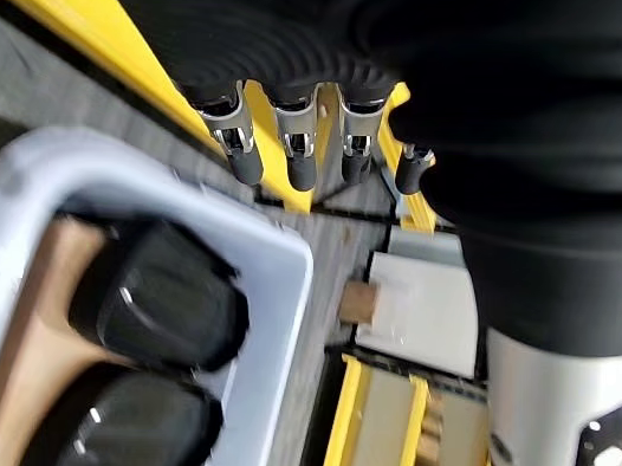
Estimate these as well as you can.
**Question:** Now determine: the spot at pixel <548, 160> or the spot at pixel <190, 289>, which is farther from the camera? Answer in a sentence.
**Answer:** Measured from the camera, the farther of the spot at pixel <548, 160> and the spot at pixel <190, 289> is the spot at pixel <190, 289>.

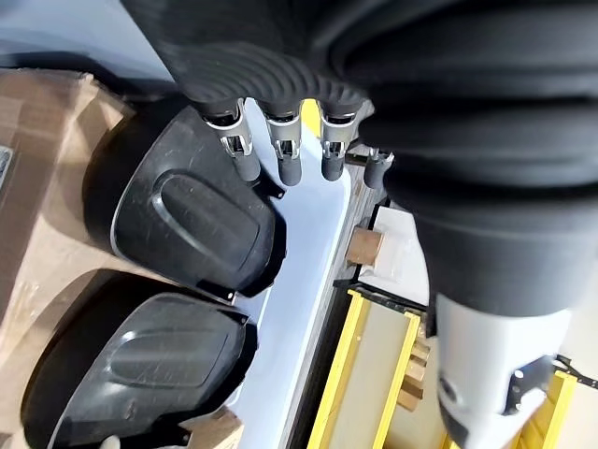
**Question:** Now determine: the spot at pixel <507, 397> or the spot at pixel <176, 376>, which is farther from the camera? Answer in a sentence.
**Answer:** Measured from the camera, the farther of the spot at pixel <507, 397> and the spot at pixel <176, 376> is the spot at pixel <176, 376>.

